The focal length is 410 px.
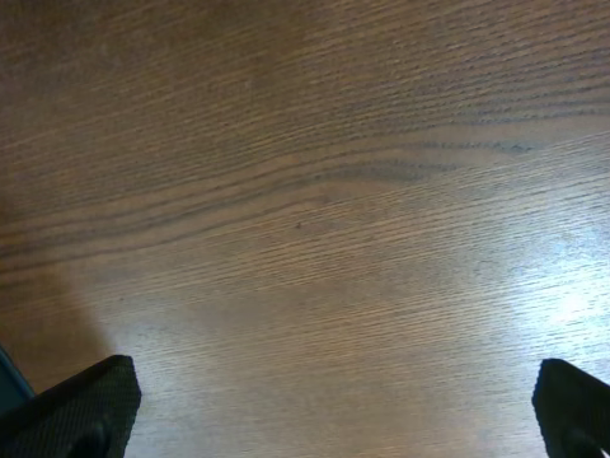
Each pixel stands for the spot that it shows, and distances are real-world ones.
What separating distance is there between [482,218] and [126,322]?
210 mm

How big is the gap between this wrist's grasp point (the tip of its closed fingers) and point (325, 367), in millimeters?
159

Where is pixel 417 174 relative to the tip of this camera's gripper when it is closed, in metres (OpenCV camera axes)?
(0.047, -0.060, 0.098)

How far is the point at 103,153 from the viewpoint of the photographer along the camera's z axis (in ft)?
0.694

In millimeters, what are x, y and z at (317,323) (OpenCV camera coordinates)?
(7, 54, 235)

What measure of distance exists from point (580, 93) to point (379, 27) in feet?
0.299

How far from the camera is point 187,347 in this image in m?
0.255

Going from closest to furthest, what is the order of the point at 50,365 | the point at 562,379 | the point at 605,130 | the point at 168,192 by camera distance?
the point at 562,379 < the point at 605,130 < the point at 168,192 < the point at 50,365

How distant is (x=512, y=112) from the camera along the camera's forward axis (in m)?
0.175

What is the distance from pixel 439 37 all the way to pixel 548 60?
0.047 m

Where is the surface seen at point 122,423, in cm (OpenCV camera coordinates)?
(-3.9, 4.2, 9.3)

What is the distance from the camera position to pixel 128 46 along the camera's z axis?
189mm

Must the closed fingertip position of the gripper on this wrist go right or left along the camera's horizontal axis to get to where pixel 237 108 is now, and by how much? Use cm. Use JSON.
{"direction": "left", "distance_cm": 3.8}

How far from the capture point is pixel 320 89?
184mm

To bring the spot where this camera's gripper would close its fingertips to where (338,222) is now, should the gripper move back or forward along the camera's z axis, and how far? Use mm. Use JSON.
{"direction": "forward", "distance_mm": 113}

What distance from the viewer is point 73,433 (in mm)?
76

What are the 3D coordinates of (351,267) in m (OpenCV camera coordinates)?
(0.025, 0.021, 0.218)

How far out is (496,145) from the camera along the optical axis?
18.2cm

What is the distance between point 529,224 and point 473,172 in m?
0.040

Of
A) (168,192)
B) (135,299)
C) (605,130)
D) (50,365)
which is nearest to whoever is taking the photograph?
(605,130)

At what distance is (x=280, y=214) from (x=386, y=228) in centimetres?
5.4

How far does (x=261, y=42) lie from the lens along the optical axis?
0.590ft

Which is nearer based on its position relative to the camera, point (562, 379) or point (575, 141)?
point (562, 379)

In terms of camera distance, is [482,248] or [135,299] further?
[135,299]

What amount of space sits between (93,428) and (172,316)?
0.169 m

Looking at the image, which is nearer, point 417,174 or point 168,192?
point 417,174

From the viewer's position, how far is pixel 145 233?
0.744 ft
